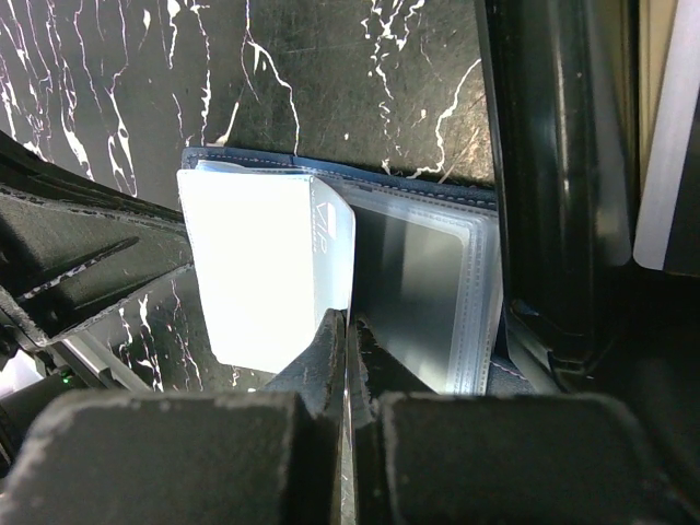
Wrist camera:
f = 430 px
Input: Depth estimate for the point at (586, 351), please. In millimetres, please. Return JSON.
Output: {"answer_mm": 78}
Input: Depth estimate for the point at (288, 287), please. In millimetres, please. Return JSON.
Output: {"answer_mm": 183}
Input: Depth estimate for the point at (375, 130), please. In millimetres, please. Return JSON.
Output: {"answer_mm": 140}
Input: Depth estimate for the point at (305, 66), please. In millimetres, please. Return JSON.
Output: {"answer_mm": 148}
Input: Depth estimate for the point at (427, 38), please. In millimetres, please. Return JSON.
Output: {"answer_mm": 120}
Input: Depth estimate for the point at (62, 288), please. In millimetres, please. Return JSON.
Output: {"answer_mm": 181}
